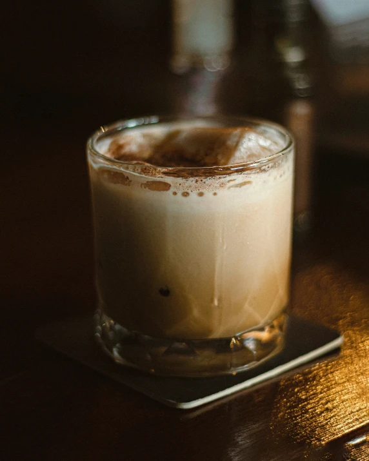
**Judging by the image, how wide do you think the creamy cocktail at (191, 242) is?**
about 0.076 m

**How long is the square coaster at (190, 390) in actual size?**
about 0.120 m

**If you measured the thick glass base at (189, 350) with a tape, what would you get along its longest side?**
about 0.071 m

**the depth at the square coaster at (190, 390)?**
about 0.378 m

